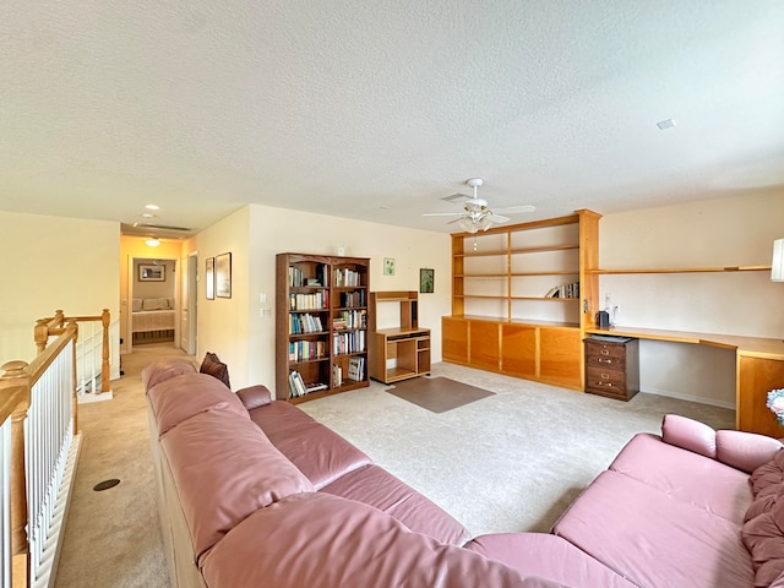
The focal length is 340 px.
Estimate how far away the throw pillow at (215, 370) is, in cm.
252.2
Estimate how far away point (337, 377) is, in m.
4.482
